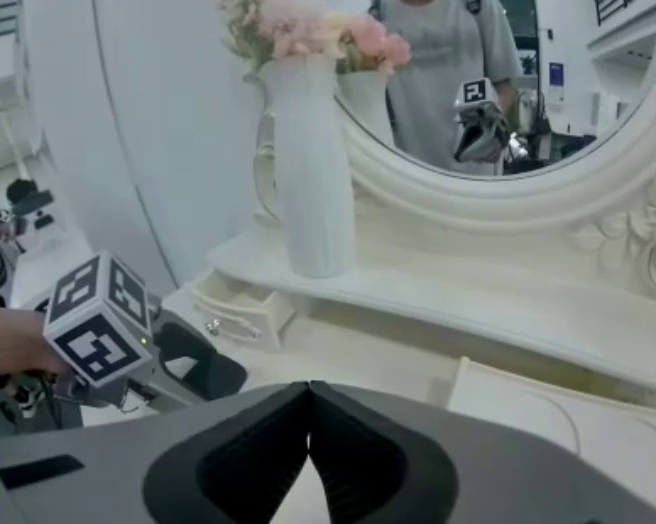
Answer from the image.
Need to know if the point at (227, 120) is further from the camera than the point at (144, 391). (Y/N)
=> Y
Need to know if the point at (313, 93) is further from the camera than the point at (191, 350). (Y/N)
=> N
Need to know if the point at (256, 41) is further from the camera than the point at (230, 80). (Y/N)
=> N
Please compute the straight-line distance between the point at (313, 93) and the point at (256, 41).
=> Roughly 75 mm
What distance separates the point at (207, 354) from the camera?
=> Roughly 298 mm
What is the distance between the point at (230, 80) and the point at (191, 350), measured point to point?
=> Roughly 441 mm
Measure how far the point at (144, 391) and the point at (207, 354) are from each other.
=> Roughly 110 mm
